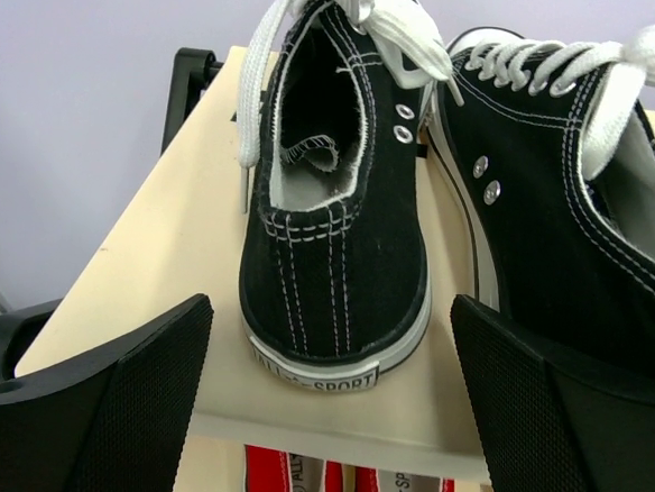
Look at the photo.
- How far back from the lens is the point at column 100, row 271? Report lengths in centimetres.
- Approximately 17.0 centimetres
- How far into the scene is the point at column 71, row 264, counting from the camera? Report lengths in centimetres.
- Approximately 56.6 centimetres
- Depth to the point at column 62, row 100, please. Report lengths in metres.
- Approximately 0.408 metres
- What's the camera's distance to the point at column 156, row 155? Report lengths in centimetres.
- Approximately 45.1 centimetres
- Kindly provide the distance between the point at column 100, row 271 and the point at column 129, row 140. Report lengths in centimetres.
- Approximately 31.1 centimetres
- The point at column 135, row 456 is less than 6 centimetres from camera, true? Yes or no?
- No
